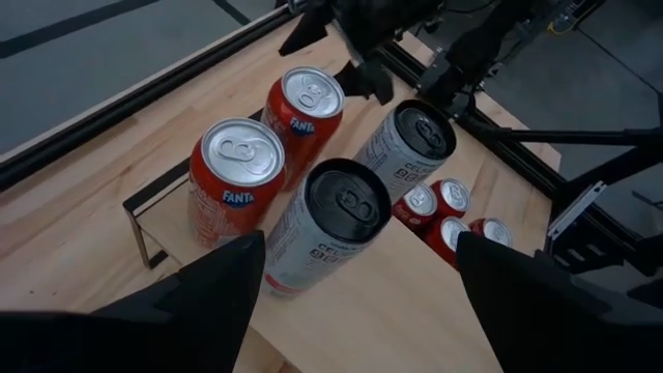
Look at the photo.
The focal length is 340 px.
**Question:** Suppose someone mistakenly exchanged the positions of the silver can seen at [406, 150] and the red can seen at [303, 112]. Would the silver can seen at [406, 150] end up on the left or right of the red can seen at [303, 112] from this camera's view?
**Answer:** left

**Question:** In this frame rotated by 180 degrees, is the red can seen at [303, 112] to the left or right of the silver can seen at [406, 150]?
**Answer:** right

